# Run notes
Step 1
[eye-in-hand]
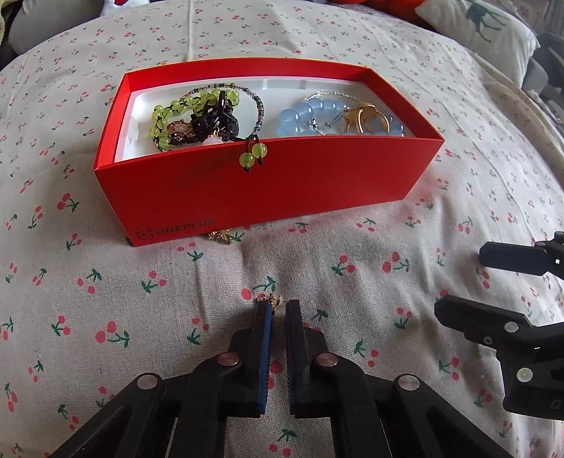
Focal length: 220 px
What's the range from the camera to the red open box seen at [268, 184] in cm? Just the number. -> 11.6
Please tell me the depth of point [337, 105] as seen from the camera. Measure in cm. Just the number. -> 14.7
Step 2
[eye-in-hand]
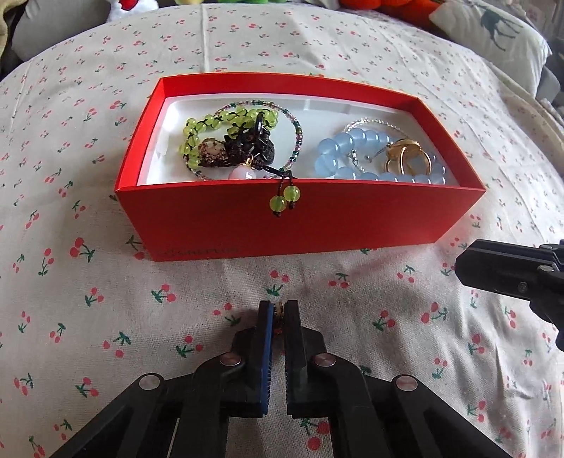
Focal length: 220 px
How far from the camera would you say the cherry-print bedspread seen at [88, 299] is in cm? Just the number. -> 10.3
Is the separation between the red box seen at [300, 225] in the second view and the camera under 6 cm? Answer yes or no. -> no
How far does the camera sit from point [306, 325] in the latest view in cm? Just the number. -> 12.1
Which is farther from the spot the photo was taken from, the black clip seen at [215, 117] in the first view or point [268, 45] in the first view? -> point [268, 45] in the first view
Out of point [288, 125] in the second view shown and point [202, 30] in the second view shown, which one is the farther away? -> point [202, 30] in the second view shown
